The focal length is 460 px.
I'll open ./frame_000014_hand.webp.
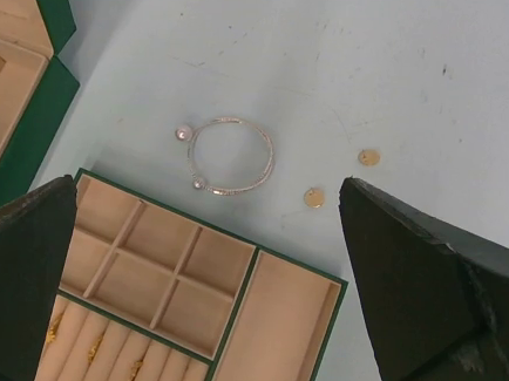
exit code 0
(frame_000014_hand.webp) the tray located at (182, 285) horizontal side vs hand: Left.
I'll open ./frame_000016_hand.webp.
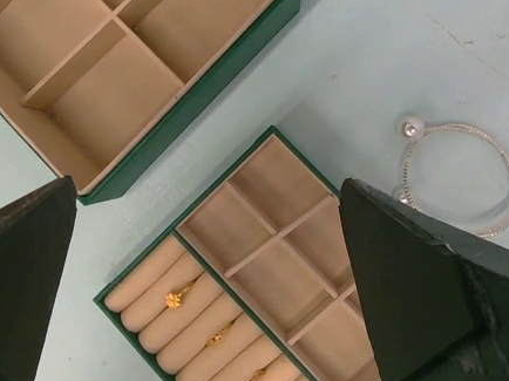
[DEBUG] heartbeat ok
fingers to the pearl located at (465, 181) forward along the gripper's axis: 7.2 cm.
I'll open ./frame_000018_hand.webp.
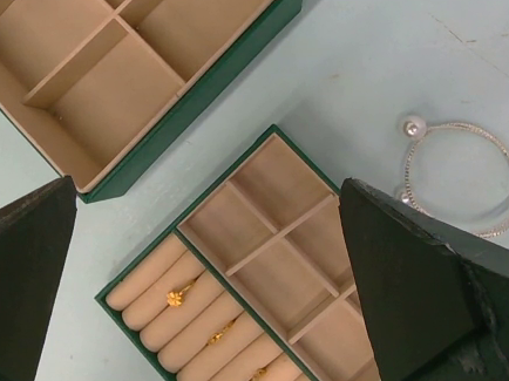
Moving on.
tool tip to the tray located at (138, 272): 15.8 cm.
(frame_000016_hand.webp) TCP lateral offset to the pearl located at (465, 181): Right 15.6 cm.
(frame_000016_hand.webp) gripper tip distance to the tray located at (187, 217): 13.8 cm.
